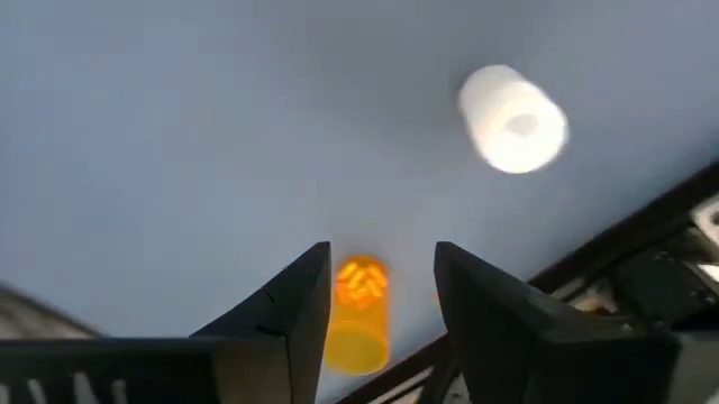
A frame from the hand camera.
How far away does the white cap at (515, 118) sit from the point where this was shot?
6 in
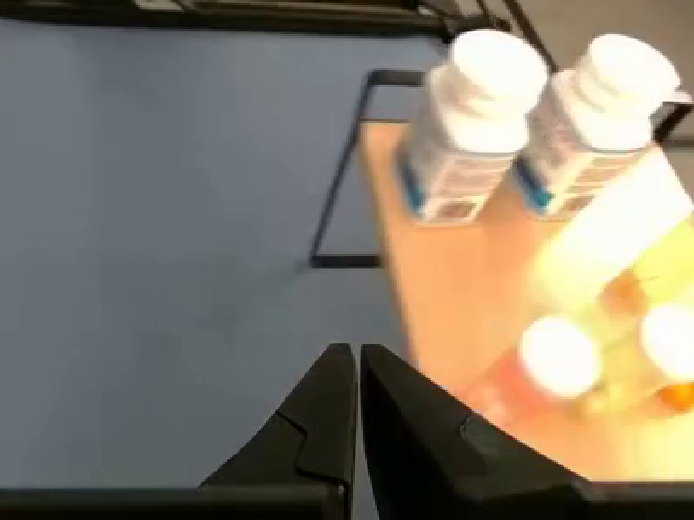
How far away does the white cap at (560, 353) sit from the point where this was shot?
7 in
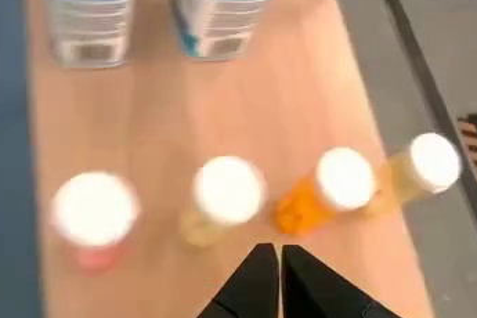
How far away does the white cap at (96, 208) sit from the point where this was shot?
6 in
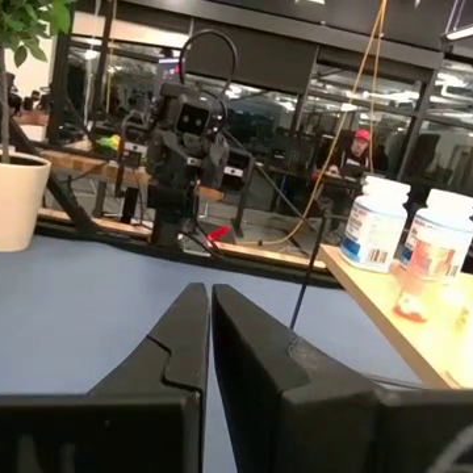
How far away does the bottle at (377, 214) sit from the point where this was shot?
15 in
